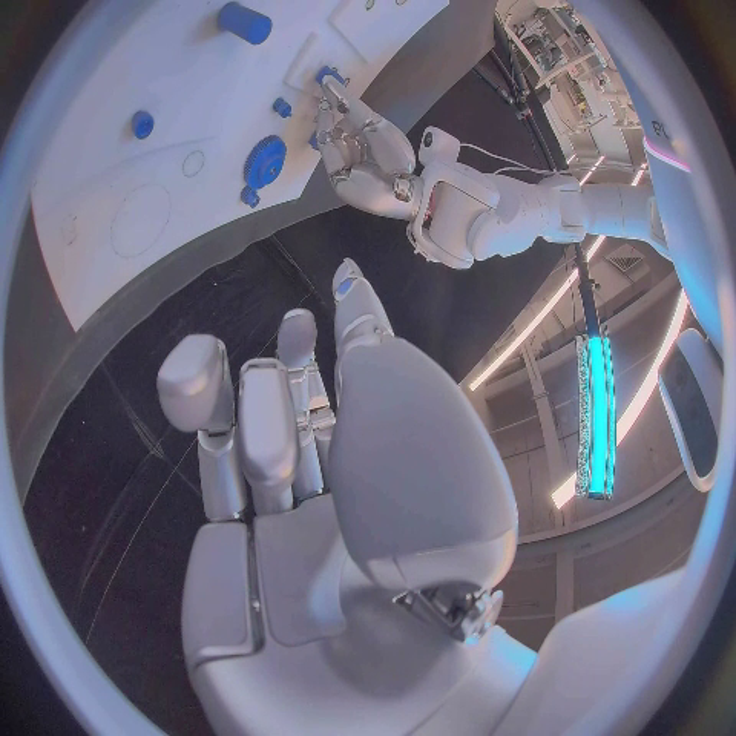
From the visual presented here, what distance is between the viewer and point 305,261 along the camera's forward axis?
831mm

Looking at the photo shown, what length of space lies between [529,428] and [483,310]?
208.8 centimetres

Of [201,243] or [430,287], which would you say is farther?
[430,287]

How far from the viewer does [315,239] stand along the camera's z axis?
86.8 centimetres

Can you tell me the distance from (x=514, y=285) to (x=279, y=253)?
1.31 meters

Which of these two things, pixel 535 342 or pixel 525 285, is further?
pixel 535 342

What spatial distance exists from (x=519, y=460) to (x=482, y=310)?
2122 mm

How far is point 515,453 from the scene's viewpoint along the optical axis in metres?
2.20

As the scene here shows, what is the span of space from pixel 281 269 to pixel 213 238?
1.897 feet

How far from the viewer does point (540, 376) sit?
6.620 feet

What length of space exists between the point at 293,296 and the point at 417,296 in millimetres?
659

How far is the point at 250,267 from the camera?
2.209 feet

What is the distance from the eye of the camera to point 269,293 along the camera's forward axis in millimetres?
726

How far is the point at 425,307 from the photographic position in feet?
3.62

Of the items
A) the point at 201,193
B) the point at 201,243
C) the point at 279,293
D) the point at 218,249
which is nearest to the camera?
the point at 201,193

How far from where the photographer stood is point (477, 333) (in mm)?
1148

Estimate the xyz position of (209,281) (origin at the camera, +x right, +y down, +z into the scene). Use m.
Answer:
(-0.511, -0.233, 0.562)

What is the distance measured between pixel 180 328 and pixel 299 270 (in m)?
0.50

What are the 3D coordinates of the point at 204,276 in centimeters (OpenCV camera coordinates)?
(-52.0, -24.3, 54.5)

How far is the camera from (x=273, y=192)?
26.9 cm

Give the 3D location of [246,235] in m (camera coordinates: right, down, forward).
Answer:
(-0.196, -0.181, 0.293)

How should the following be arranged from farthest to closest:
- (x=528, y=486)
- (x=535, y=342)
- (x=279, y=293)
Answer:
(x=535, y=342) > (x=528, y=486) > (x=279, y=293)
